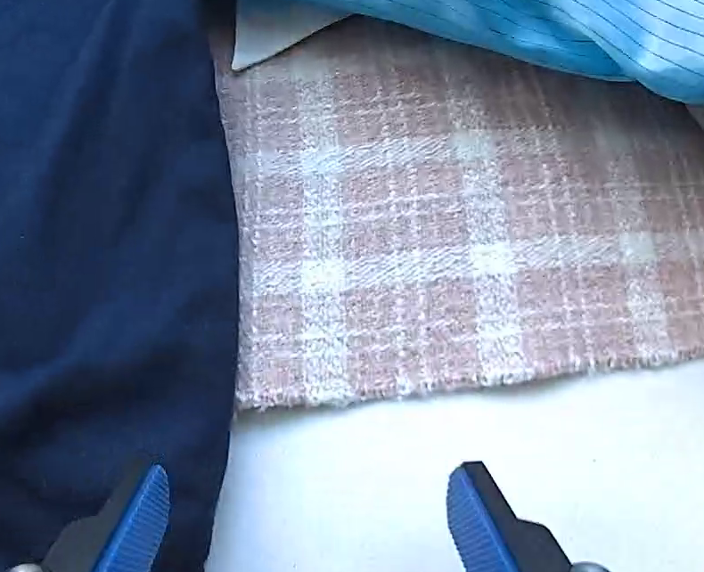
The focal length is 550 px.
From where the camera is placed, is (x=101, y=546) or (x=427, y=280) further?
(x=427, y=280)

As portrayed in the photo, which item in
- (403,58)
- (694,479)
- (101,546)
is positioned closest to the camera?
(101,546)

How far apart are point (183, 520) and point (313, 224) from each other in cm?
9.0

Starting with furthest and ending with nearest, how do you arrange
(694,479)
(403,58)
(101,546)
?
(403,58), (694,479), (101,546)

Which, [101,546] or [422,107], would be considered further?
[422,107]

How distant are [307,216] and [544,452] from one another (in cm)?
9.4

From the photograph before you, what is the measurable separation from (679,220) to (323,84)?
123mm

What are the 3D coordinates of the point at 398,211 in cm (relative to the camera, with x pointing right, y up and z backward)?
(1.4, 2.2, -15.8)

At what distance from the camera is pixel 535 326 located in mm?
144

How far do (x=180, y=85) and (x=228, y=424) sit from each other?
109 mm

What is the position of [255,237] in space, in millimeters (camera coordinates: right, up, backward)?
(-28, 14, -160)

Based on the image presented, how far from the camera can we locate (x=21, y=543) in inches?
4.77

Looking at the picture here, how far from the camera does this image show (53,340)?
137 mm

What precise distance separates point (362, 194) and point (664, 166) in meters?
0.100

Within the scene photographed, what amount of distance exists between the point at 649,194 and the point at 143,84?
0.541 ft

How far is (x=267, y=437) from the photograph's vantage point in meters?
0.143

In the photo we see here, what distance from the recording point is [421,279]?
15.1 centimetres

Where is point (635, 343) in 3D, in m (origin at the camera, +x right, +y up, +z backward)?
(0.081, -0.015, -0.140)

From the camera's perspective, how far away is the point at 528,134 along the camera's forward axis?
0.162m

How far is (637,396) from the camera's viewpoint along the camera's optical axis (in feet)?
0.448

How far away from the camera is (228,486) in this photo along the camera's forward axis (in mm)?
139

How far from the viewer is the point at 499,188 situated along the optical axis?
0.515ft

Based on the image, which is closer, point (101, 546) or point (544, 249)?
point (101, 546)
